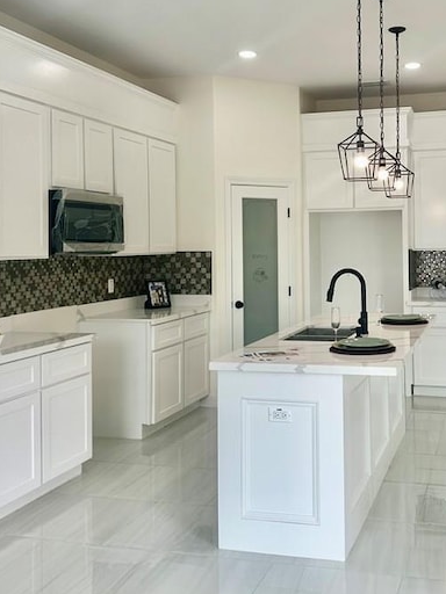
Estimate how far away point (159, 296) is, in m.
5.793
